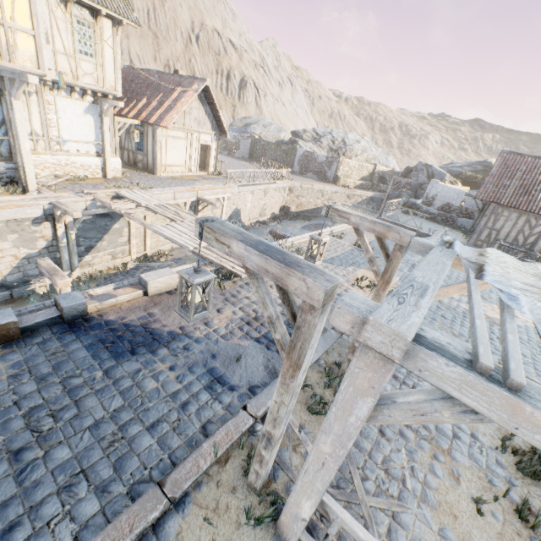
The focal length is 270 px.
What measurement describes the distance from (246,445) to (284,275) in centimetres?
294

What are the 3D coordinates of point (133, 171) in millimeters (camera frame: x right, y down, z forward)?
(-8792, -6357, 17312)

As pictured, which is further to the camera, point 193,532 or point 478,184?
point 478,184

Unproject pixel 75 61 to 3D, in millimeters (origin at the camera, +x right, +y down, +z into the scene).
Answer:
(-8199, -8804, 11383)

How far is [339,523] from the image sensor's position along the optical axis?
253cm

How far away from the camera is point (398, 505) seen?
349 centimetres

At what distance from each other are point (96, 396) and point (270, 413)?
284cm

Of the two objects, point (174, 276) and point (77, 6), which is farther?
point (77, 6)

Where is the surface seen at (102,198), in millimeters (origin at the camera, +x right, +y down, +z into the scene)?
(-6901, -2972, 11125)

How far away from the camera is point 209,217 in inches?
109

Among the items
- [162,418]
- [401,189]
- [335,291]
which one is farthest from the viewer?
[401,189]

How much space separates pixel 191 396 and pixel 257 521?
1847mm

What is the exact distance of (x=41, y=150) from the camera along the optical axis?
1202 cm

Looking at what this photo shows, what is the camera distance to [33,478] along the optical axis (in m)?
3.00

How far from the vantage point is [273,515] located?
3029 mm

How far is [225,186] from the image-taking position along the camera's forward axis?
18312 millimetres

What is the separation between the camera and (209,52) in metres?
61.5

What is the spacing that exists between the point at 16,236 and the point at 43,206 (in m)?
1.32

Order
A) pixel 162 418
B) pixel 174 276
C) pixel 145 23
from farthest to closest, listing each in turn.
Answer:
pixel 145 23 → pixel 174 276 → pixel 162 418

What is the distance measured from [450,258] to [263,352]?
3682 millimetres

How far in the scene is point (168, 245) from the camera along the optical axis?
15.7 meters

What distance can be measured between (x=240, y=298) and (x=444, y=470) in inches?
197

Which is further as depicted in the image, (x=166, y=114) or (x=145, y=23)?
(x=145, y=23)
